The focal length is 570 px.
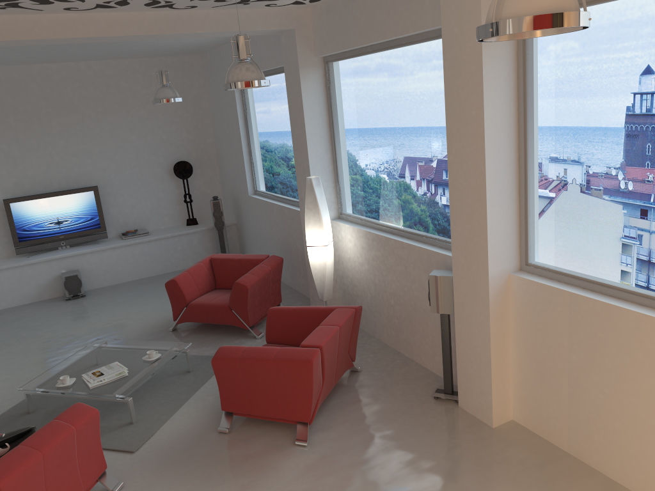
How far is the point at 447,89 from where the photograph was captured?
403cm

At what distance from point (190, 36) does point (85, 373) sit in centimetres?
344

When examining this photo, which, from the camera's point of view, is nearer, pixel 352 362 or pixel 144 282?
pixel 352 362

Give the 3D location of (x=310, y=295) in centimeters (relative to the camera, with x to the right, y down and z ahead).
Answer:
(-21, 62, 705)

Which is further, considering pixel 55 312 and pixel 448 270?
pixel 55 312

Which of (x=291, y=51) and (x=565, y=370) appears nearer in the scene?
(x=565, y=370)

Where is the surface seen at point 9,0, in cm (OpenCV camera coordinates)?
(-239, -184, 427)

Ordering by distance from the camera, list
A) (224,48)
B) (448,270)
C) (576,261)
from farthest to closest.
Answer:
(224,48), (448,270), (576,261)

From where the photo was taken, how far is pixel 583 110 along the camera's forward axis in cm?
347

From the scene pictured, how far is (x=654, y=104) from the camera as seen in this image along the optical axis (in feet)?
10.1

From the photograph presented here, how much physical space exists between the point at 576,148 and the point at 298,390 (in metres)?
2.61

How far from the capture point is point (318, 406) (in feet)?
14.9

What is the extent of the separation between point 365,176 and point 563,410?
3.00 metres

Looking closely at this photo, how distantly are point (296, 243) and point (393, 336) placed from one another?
232cm

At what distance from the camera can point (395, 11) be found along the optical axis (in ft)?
15.4

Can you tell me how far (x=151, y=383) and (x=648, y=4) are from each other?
16.6 ft

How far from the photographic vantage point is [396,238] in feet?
17.9

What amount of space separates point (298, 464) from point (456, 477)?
3.70ft

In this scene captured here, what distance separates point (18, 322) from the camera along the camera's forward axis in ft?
25.7

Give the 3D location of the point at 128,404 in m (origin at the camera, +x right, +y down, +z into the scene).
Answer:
(-1.71, 1.36, 4.86)

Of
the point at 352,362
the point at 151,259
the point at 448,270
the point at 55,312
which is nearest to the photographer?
the point at 448,270

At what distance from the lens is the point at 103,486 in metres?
4.12

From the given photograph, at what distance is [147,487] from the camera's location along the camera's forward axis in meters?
4.06
